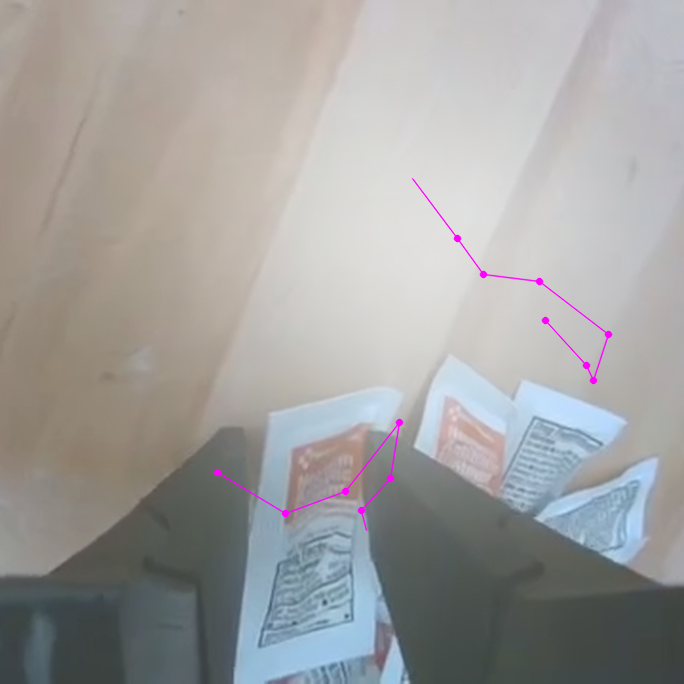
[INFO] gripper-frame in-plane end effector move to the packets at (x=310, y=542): 1 millimetre right; 22 millimetres down.
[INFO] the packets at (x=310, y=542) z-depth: 121 millimetres.
